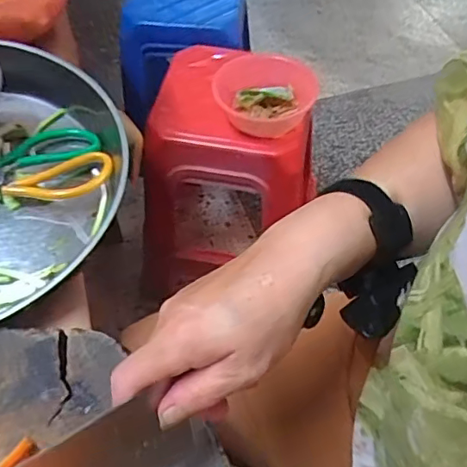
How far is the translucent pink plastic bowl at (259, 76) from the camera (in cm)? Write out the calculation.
Opposite edges: (211, 90), (320, 90)
Real size ≈ 19.6 cm
Size in the image = 320 − 211 = 109 px
Focal length ≈ 530 px
Distance = focal length × real size / size in the image = 530 × 19.6 / 109 = 95.3 cm
